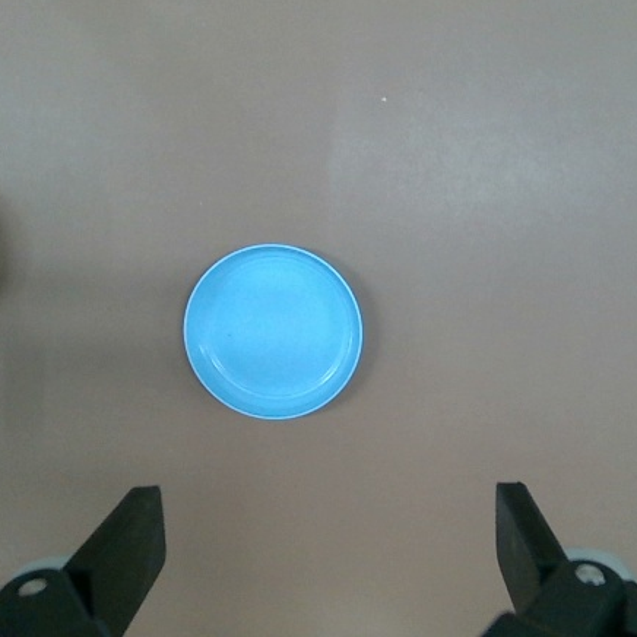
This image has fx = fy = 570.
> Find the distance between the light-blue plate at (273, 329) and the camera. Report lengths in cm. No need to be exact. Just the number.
64
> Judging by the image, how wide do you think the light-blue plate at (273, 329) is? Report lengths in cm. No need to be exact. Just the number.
20
